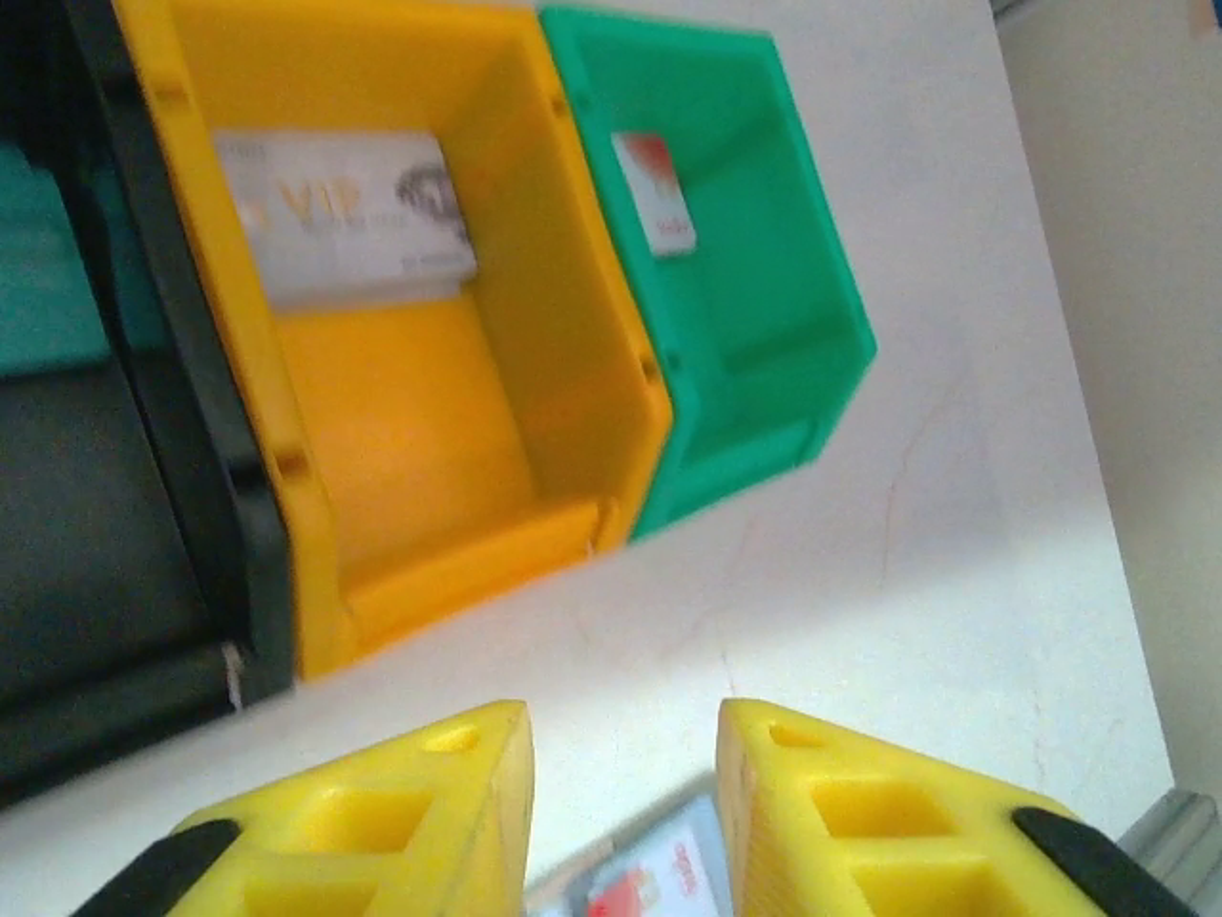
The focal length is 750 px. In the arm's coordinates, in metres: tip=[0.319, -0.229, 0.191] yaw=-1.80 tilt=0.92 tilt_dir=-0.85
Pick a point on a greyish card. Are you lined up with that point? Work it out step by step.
Greyish card: at (344, 239)
Where the gripper would land if lowered straight down: (311, 692)
Offset right in the image ~ 0.002 m
Offset up in the image ~ 0.146 m
Image right, in the arm's axes = (cos(yaw), sin(yaw)) = (cos(-1.80), sin(-1.80)) = (-0.227, -0.974)
Image up, in the arm's axes = (-sin(yaw), cos(yaw)) = (0.974, -0.227)
Move = offset right * image right + offset up * image up = 0.002 * (-0.227, -0.974) + 0.146 * (0.974, -0.227) = (0.142, -0.035) m
Target = tip + move = (0.319, -0.229) + (0.142, -0.035) = (0.461, -0.264) m
Length of the move = sqrt(0.142**2 + (-0.035)**2) = 0.146 m
Lined up (within 0.02 m)? 0.146 >= 0.02, so no
